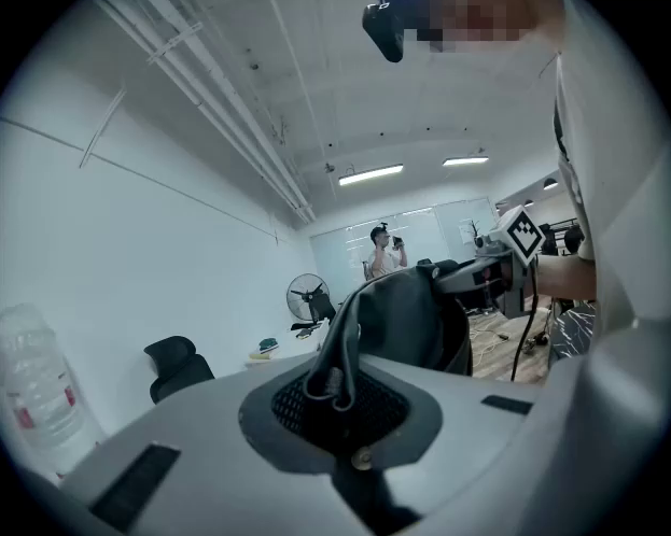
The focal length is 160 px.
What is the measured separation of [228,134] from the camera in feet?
3.533

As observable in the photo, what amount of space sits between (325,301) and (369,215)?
240.3 centimetres

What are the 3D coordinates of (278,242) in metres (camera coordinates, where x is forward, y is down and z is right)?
(2.768, -0.450, -1.010)

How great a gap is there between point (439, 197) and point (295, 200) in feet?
12.364

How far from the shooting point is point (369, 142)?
2.890m

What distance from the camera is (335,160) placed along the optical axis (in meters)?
3.075

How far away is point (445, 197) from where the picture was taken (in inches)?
148.73

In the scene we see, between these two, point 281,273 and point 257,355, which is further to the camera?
point 281,273

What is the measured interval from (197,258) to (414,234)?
13.847 ft

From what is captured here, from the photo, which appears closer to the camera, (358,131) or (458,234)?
(358,131)

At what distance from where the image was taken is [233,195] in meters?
1.650

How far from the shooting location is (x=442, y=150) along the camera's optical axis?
121.74 inches

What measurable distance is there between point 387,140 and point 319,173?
165.5 centimetres

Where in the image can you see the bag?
(415,322)

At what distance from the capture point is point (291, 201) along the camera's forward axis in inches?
107.21

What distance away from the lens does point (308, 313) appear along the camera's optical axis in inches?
115.25

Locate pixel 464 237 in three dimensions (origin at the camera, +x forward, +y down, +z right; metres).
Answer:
(3.684, -0.831, 3.480)

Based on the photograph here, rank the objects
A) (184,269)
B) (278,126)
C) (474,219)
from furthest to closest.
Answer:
(474,219), (278,126), (184,269)
